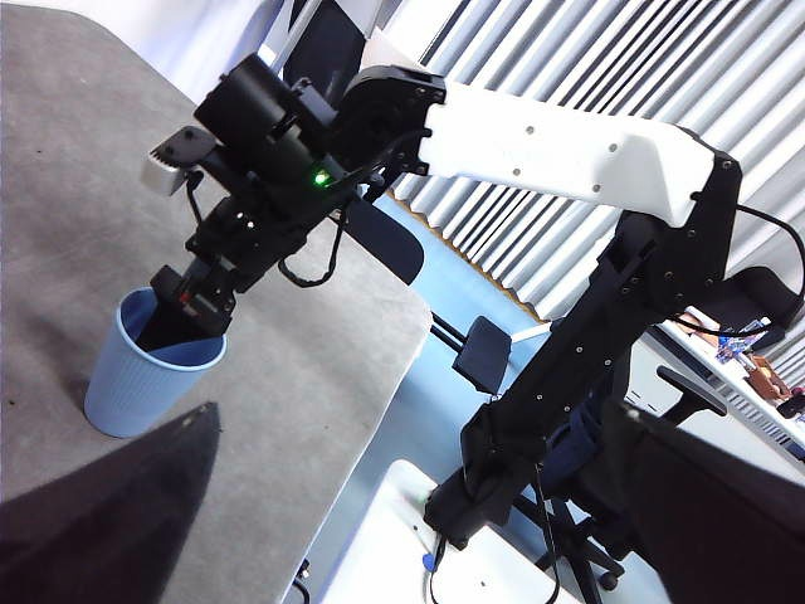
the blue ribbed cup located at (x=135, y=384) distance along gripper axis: 0.256 m
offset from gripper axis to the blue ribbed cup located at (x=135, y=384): left 0.202 m; down 0.130 m
